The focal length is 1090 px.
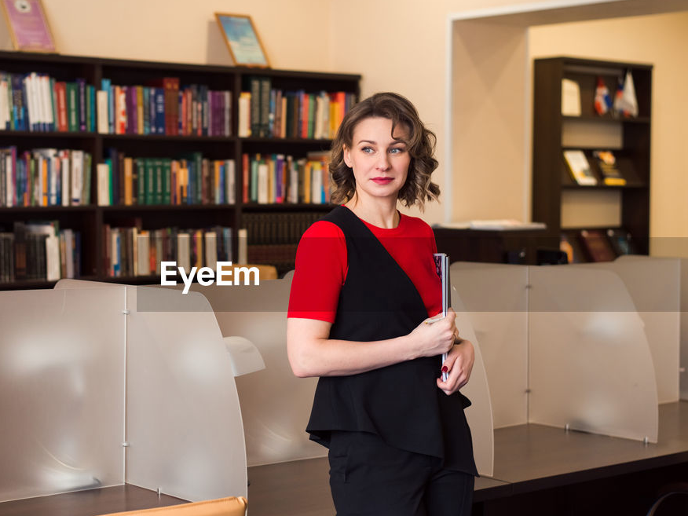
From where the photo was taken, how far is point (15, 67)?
5.35 meters

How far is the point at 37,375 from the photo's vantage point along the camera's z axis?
8.18ft

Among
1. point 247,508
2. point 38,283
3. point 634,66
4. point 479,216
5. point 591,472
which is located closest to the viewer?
point 247,508

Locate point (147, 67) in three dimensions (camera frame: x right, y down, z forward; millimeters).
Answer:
(-1018, -984, 5618)

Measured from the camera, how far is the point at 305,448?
2.95 metres

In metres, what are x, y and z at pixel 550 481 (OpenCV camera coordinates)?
(0.51, 0.56, 2.74)

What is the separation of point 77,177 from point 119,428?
296 cm

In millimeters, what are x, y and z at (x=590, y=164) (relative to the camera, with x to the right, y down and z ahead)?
(1612, -612, 7259)

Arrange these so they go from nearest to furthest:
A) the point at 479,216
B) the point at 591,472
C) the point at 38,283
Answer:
the point at 591,472 → the point at 38,283 → the point at 479,216

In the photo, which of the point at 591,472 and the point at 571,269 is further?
the point at 571,269

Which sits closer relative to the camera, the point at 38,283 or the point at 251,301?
the point at 251,301

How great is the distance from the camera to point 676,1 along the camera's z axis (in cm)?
514

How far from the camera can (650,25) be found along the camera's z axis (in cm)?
776

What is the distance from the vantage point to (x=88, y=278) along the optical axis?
547 cm

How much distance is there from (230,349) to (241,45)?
383cm

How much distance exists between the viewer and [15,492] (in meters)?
2.43

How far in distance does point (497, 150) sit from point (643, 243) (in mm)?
1938

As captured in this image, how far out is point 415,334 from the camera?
181cm

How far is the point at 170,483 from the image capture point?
7.99 ft

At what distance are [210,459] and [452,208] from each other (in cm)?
374

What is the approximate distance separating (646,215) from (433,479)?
5983mm

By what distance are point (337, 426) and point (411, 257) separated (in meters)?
0.32

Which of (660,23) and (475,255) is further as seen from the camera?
(660,23)
